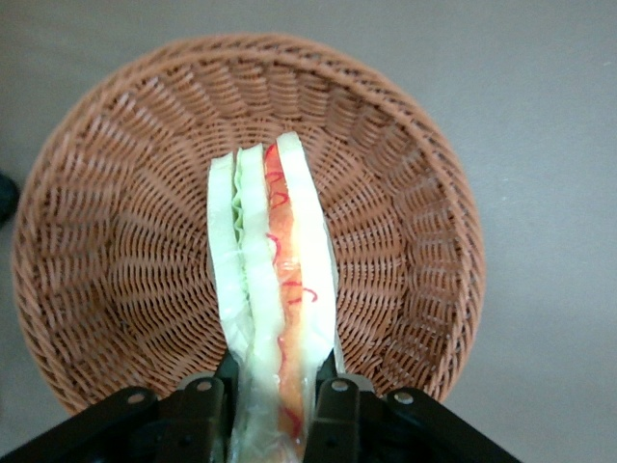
Does this frame include the basket? (Y/N) -> Y
Where in the image do you see the sandwich, and how far from the camera (in millimetres)? If something is missing from the image, reply "null". -> 272,288, 144 mm
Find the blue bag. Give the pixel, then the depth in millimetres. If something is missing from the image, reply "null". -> null
